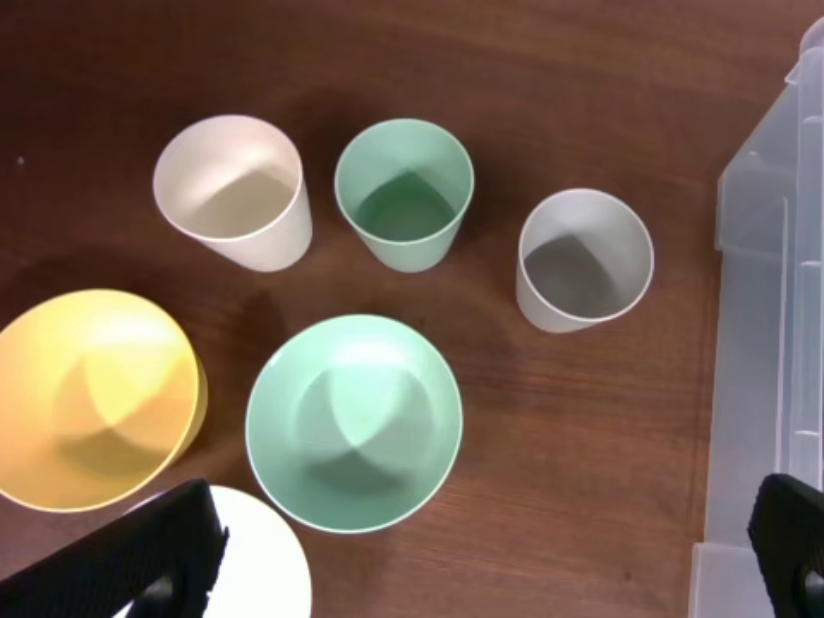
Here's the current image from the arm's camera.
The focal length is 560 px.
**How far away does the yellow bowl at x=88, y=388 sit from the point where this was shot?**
34.5 cm.

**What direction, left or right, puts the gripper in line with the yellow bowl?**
Left.

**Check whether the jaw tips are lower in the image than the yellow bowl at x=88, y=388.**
Yes.

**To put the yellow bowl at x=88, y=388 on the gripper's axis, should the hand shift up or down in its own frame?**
Down.

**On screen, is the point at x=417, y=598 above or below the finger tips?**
Below.

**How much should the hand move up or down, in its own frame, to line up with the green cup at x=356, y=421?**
Down by 14.8 cm.

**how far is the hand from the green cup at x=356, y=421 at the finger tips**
27.7 cm.

